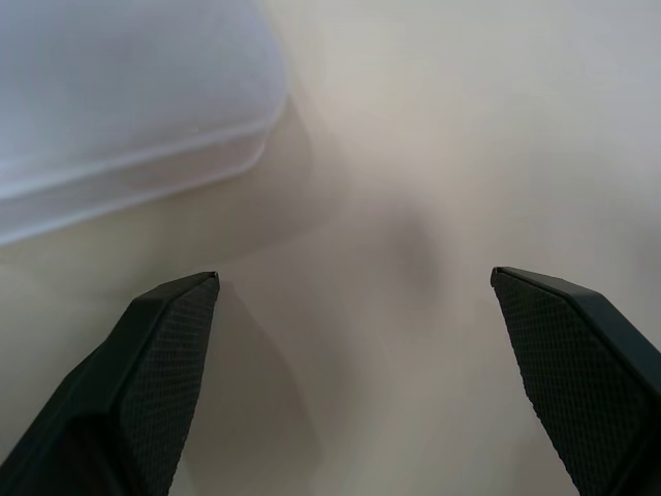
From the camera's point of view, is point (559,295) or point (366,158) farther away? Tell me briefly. That would be point (366,158).
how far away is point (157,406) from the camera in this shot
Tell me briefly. Point (157,406) sits about 0.065 meters away.
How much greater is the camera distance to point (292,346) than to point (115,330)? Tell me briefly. Something like 0.040 meters.
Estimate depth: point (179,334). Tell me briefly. Its depth is about 0.075 meters.
